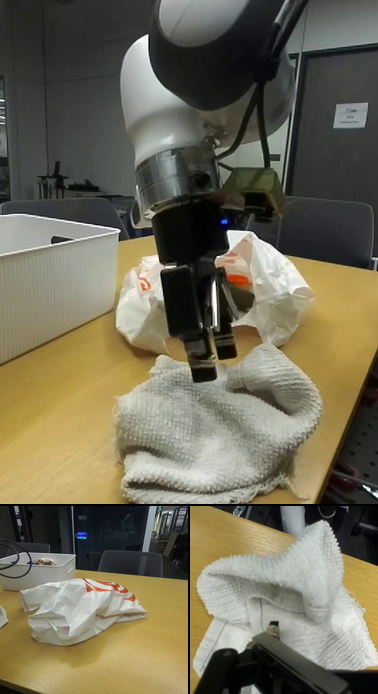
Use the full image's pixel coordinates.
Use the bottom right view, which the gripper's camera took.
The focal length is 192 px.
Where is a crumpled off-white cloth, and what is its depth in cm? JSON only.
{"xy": [296, 626], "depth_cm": 20.6}
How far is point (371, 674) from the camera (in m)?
0.093
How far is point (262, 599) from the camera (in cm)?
21.2
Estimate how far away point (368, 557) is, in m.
1.312
